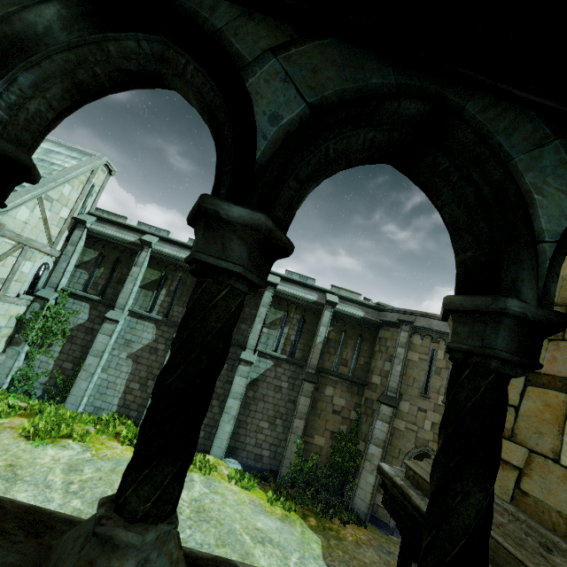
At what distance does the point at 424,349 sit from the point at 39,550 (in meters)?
16.5

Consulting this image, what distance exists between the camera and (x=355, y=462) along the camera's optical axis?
14484 mm

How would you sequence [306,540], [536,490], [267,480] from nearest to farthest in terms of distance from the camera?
[536,490]
[306,540]
[267,480]

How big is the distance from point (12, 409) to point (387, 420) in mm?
16848

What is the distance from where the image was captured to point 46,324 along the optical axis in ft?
48.4

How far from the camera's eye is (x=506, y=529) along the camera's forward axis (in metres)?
2.43

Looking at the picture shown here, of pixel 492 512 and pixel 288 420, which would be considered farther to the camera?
pixel 288 420

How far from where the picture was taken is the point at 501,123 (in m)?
1.00

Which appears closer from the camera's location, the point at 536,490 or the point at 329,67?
the point at 329,67

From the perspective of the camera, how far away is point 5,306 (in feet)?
43.9

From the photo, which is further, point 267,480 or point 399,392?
point 399,392

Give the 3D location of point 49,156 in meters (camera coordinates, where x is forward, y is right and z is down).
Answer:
(15.10, -12.48, -6.77)

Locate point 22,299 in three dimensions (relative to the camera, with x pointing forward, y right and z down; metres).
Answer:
(14.09, -12.97, 0.77)

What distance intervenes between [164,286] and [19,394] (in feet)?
27.4

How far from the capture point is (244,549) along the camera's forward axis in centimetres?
842

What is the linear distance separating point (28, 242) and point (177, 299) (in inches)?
282

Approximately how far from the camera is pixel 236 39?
96 cm

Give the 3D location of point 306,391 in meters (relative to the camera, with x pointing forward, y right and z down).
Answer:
(15.33, 1.27, 5.82)

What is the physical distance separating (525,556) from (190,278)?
16148mm

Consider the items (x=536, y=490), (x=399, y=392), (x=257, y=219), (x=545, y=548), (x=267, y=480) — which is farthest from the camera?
(x=399, y=392)

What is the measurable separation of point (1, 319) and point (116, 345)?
16.4 feet

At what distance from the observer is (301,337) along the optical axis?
1647 cm

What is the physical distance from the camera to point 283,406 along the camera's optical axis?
15461 millimetres
